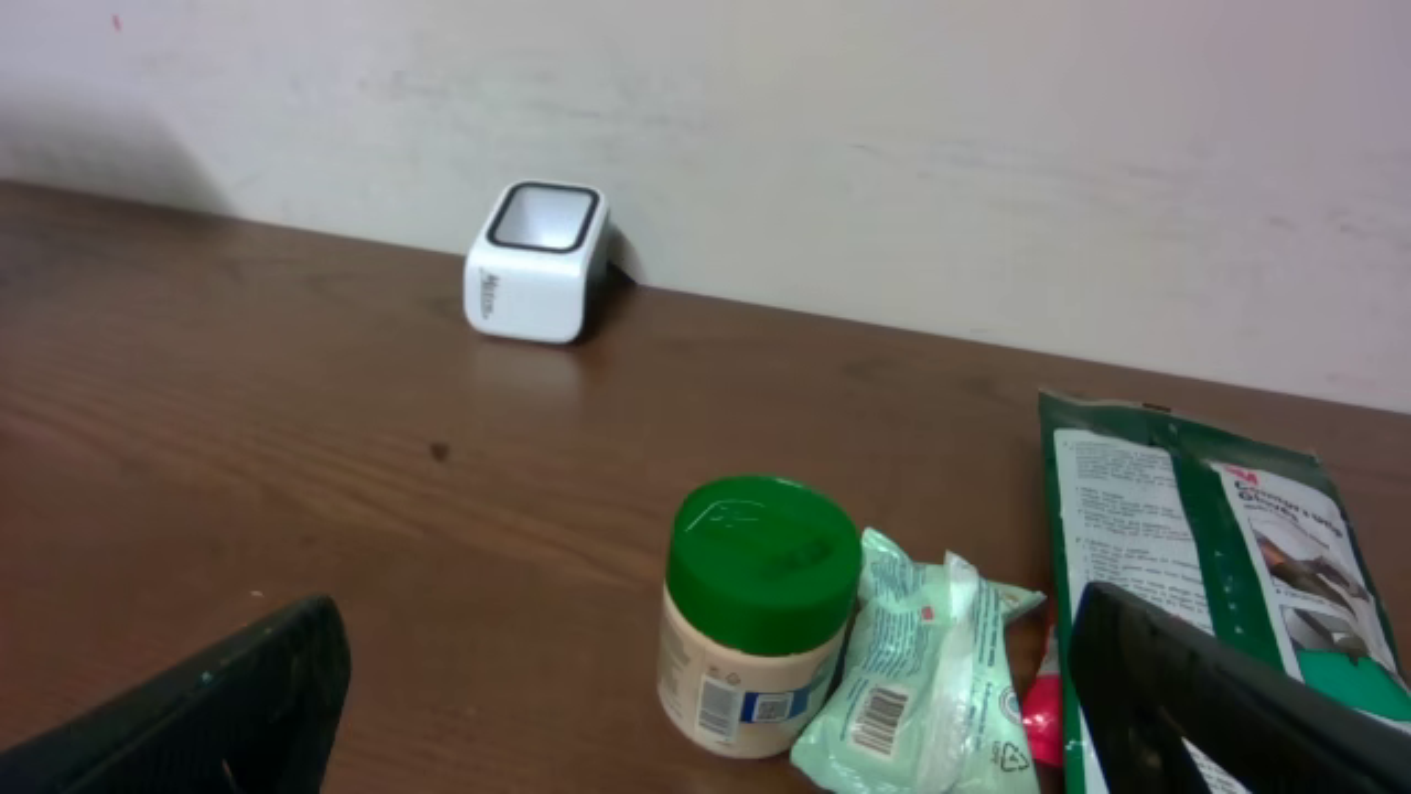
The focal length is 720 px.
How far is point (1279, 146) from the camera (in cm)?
48.0
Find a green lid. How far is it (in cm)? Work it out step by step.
Position in the image: (766, 550)
Edge pixels: (672, 547), (856, 584)
Size in pixels = sqrt((856 - 672)^2 + (584 - 547)^2) = 188 px
Actual size ≈ 6.0 cm
Depth = focal length * actual size / size in pixels = 720 * 6.0 / 188 = 23.0 cm
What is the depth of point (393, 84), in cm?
60.4
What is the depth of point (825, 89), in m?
0.528
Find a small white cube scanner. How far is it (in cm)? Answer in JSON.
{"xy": [536, 261], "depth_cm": 50.3}
